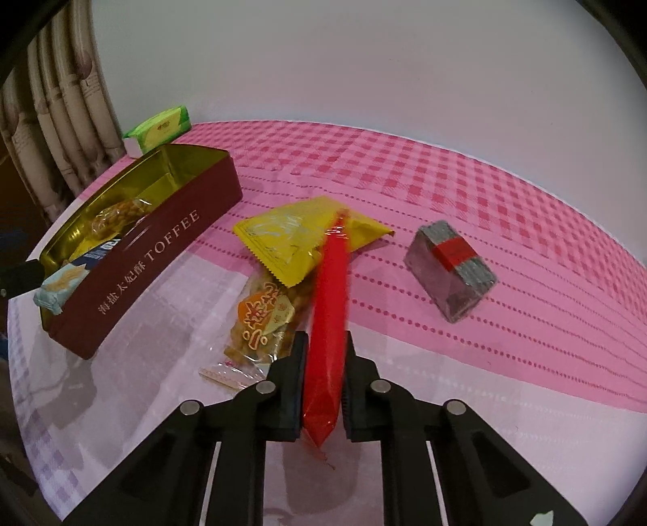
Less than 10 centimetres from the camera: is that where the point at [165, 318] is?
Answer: No.
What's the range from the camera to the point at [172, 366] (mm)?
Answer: 136 millimetres.
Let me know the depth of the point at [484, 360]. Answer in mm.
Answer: 129 millimetres.
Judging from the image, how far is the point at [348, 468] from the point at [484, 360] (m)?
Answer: 0.105 metres.
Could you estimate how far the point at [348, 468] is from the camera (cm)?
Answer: 10.0 centimetres.
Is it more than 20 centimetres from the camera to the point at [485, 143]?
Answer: Yes.
